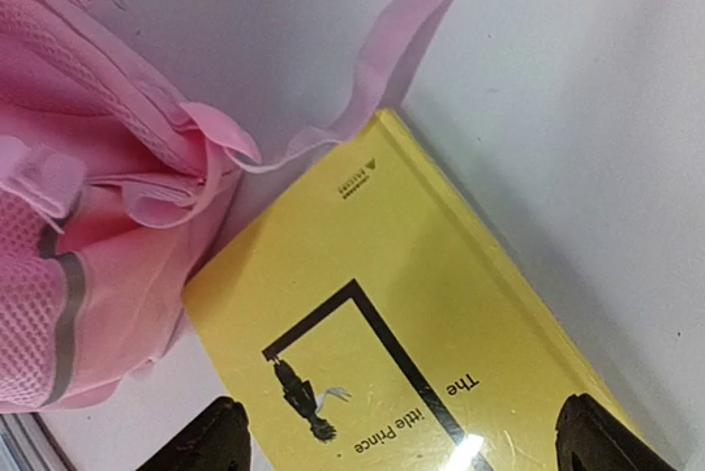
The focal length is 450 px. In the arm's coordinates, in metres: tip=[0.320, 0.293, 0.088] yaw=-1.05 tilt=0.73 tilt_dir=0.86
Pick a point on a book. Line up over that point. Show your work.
Book: pixel (404, 373)
Where the gripper would land: (470, 368)
Error right in the image ≈ -0.027 m
Error up in the image ≈ -0.003 m
Image right, in the arm's axes = (cos(yaw), sin(yaw)) = (cos(-1.05), sin(-1.05)) = (0.498, -0.867)
Image up, in the arm's axes = (-sin(yaw), cos(yaw)) = (0.867, 0.498)
Move = error right × image right + error up × image up = -0.027 × (0.498, -0.867) + (-0.003) × (0.867, 0.498) = (-0.016, 0.022) m
Goal = tip + move = (0.320, 0.293) + (-0.016, 0.022) = (0.304, 0.315) m
Distance to move = √((-0.016)² + 0.022²) = 0.027 m
Lined up to begin with (within 0.02 m)? 0.027 ≥ 0.02, so no
